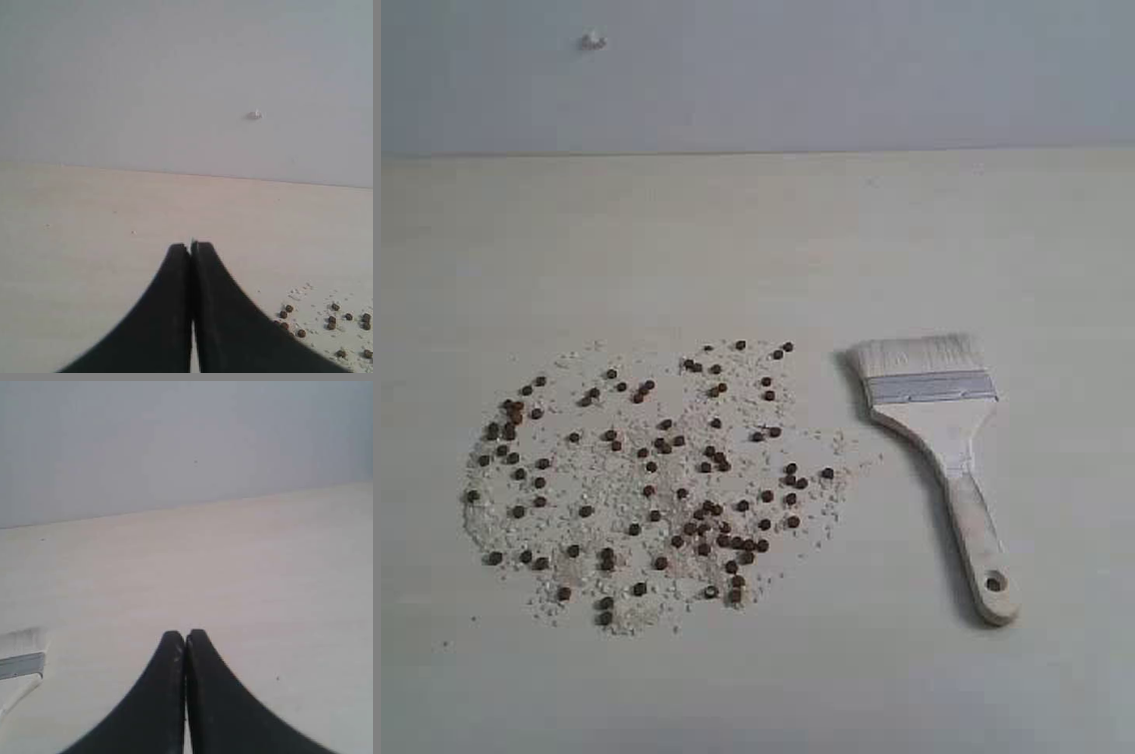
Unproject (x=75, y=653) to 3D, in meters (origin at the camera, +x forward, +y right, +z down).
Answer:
(0.410, -0.118, 0.091)

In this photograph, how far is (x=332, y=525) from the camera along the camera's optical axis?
0.600m

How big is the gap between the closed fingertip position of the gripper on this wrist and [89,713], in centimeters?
26.2

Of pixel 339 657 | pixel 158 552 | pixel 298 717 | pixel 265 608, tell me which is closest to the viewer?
pixel 298 717

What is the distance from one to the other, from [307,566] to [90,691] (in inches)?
12.40

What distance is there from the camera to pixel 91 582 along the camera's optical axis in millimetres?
517

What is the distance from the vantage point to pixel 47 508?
66.0cm

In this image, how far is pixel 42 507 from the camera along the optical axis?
658 millimetres

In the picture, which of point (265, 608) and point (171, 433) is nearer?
point (265, 608)

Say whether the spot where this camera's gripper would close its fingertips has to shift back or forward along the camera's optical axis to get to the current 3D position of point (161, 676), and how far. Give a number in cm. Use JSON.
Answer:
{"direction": "back", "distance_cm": 3.1}

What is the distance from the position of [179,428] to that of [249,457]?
0.434 ft

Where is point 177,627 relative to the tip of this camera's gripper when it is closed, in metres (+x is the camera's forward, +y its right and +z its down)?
(0.313, -0.009, 0.038)

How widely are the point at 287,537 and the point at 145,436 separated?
27.4 centimetres

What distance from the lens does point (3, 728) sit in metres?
0.341

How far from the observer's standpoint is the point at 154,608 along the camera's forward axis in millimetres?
464

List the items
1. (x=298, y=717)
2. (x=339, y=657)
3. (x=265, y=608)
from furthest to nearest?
(x=265, y=608), (x=339, y=657), (x=298, y=717)

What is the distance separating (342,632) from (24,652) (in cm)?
34.0

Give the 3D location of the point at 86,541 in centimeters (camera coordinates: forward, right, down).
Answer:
(61.3, -16.1, -4.2)

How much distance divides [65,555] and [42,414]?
21.4 cm

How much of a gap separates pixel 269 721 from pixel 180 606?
393mm

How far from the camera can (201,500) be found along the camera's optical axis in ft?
2.259

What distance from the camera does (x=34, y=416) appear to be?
0.567 metres

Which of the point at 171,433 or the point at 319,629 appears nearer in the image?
the point at 319,629

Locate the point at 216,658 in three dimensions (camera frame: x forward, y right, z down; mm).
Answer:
(99, 8, 23)

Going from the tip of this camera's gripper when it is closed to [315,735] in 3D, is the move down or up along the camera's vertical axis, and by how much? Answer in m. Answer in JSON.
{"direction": "down", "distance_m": 0.106}

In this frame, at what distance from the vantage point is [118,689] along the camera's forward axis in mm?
368
